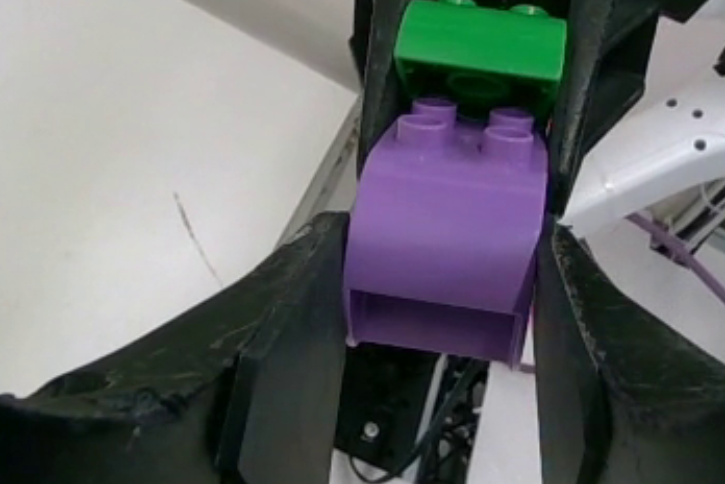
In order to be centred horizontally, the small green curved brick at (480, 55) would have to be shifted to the left.
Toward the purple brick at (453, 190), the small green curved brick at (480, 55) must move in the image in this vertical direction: down.
